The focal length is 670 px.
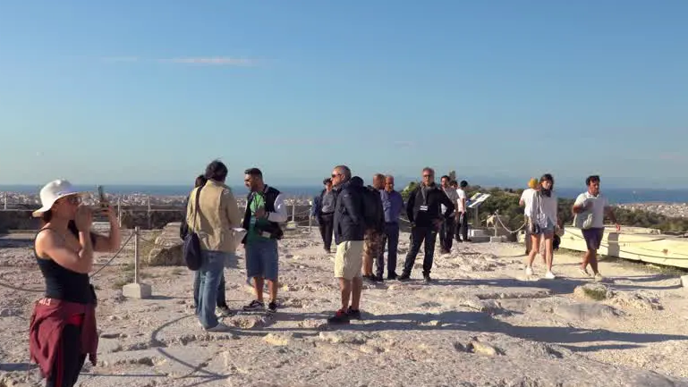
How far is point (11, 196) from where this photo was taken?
2096cm

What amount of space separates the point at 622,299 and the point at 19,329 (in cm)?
676

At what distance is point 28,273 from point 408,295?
5802mm

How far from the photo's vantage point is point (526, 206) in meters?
10.3

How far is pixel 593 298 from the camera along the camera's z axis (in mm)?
8487

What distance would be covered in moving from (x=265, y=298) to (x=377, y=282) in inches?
76.9

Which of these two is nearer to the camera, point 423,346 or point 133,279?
point 423,346

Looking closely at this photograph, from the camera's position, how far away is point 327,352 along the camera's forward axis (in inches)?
216

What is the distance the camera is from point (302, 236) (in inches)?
668

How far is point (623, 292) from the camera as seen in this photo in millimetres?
8665

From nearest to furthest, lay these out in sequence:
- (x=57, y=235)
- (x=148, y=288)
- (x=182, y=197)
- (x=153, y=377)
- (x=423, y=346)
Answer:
(x=57, y=235) → (x=153, y=377) → (x=423, y=346) → (x=148, y=288) → (x=182, y=197)

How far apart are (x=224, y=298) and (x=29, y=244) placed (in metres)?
9.17

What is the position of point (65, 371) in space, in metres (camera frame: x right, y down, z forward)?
(-1.38, 0.88, 3.22)

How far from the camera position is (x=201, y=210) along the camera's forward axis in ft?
19.4

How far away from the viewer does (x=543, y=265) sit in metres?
11.5

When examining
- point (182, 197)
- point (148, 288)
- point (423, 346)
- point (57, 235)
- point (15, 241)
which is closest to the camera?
point (57, 235)

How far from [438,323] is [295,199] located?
17.9 metres

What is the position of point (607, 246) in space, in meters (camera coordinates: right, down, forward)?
(4.92, 1.00, 12.93)

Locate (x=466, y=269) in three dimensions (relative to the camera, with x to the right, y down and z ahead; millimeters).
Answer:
(1967, 1239, 10998)

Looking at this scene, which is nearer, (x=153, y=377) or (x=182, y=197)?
(x=153, y=377)

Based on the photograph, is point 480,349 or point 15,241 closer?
point 480,349

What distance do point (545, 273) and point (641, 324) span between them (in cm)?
328

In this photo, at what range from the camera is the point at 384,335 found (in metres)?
6.04
